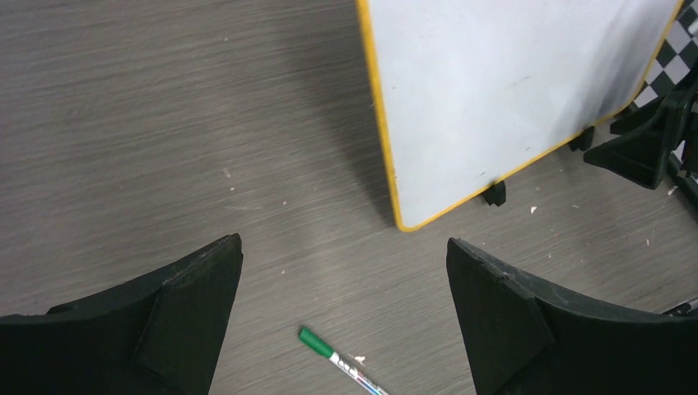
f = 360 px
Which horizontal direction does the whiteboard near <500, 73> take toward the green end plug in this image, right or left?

Left.

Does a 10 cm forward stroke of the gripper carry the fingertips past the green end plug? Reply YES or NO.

YES.

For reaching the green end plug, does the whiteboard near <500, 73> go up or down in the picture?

Down.

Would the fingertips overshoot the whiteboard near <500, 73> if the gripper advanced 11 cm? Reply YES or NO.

NO.

